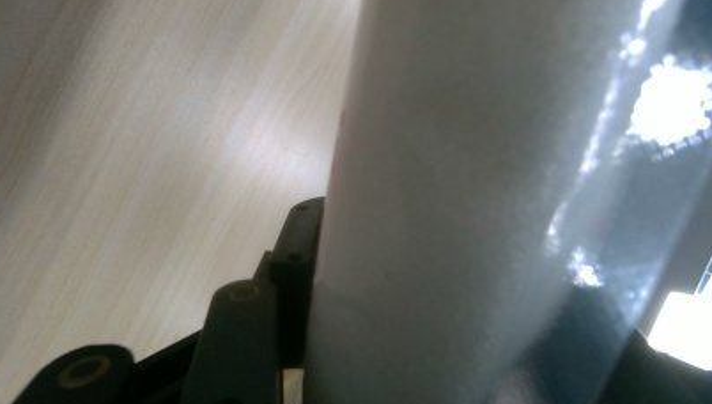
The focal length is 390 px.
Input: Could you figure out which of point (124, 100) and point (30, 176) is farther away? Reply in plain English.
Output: Point (124, 100), it's more distant.
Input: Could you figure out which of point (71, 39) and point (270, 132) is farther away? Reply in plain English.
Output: Point (270, 132), it's more distant.
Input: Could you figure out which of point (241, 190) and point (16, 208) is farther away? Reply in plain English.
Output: Point (241, 190), it's more distant.
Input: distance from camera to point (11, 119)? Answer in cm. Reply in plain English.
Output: It's about 12.1 centimetres away.
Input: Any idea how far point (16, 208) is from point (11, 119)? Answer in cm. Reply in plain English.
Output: 3.4 centimetres
